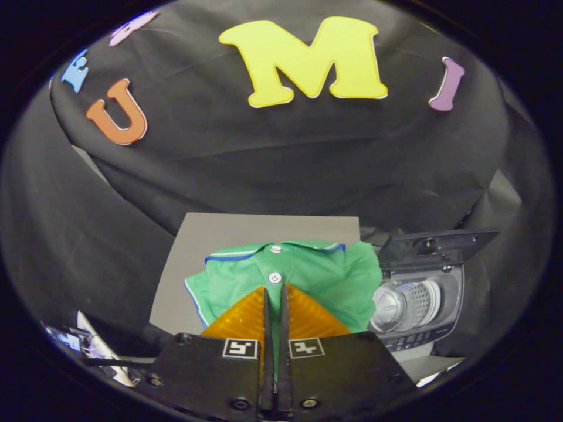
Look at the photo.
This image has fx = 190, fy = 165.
(1) Checking: how far is the spot at (316,177) from my camera right now, in m? Roughly is fine.
Solution: 0.73 m
(2) Checking: how far is the spot at (270,136) from my camera right now, in m? Roughly is fine.
Solution: 0.55 m
(3) Checking: how far is the spot at (190,117) from my camera right now, in m? Roughly is fine.
Solution: 0.46 m
